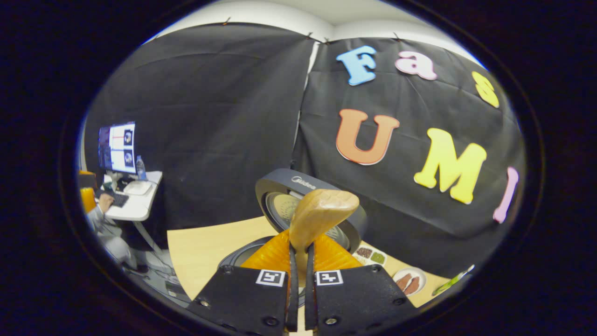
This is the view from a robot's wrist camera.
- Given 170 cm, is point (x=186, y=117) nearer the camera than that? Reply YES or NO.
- YES
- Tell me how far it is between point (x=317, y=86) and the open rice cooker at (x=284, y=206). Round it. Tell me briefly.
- About 97 cm, straight-line.
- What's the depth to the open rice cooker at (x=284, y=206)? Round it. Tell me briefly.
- It's roughly 28 cm from the lens.
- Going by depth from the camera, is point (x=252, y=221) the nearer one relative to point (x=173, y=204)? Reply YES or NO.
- YES
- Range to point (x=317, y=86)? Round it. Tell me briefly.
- It's about 88 cm away.
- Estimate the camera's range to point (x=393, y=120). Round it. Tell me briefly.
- That's 59 cm.
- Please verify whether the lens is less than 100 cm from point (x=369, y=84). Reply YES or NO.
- YES
